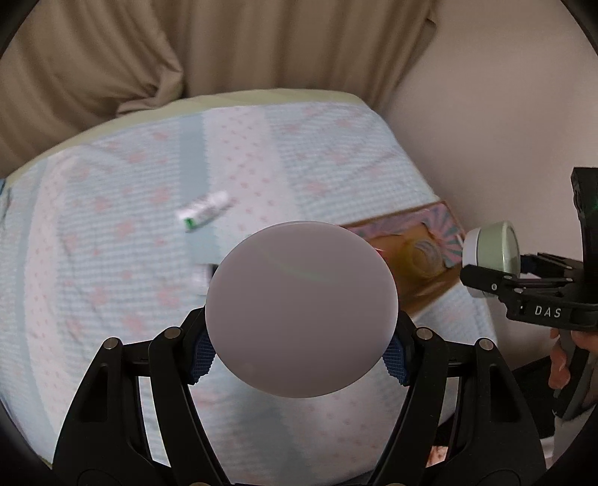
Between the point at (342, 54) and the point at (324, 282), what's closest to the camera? The point at (324, 282).
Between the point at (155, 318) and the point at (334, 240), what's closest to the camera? The point at (334, 240).
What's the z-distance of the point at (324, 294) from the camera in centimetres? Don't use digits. Seven centimetres.
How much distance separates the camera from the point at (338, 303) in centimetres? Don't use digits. Seven centimetres.
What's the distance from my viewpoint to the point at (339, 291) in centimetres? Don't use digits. Eight centimetres.
